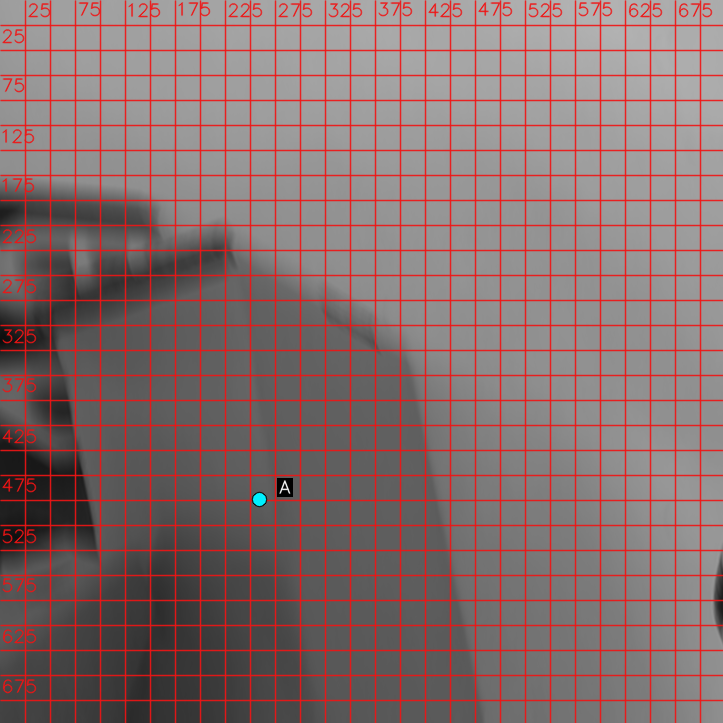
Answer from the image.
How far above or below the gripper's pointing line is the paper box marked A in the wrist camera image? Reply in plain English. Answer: Estimate: 1.6 centimeters up.
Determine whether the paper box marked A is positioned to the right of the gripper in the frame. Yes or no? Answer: no
